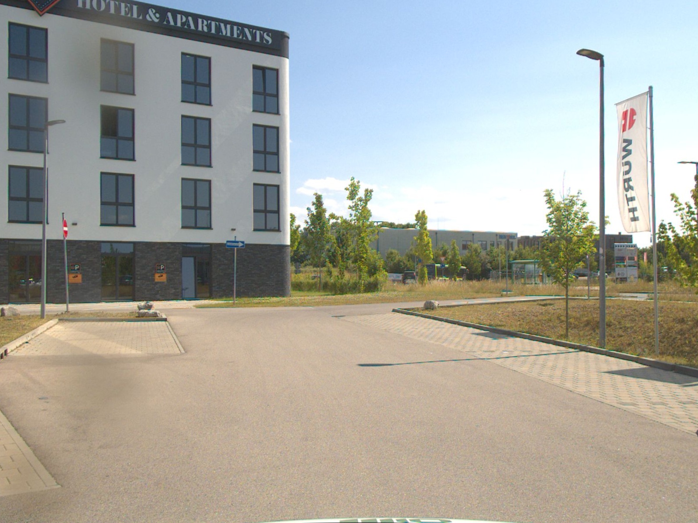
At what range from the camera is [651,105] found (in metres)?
20.3

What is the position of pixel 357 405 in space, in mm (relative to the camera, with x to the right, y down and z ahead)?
(98, 1551, 7953)

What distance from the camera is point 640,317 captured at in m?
24.0

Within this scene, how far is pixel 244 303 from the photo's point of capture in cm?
3336

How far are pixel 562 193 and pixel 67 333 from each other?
15.9 meters

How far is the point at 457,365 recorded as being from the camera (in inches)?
463

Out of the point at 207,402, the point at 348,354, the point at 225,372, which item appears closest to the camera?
the point at 207,402

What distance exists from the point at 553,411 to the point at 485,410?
76 cm

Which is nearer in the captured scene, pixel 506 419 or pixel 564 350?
pixel 506 419

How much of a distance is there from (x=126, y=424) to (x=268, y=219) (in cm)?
3379

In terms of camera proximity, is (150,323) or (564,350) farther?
(150,323)

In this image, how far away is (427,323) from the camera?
21.7 meters

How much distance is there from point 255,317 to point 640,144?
44.4 ft

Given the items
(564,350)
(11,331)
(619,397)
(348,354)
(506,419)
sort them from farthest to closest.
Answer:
(11,331), (564,350), (348,354), (619,397), (506,419)

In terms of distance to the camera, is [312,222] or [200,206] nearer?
[200,206]

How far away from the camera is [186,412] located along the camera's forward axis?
7481 millimetres

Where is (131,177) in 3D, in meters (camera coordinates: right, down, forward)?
(-11.01, -4.05, 35.88)

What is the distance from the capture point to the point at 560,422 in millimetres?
7205

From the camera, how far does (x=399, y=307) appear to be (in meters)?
29.1

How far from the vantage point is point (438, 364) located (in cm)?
1172

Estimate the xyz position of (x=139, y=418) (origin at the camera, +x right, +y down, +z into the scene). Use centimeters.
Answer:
(-212, 152, 717)

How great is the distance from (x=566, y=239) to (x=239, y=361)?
14.8 m

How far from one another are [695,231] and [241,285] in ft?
84.9
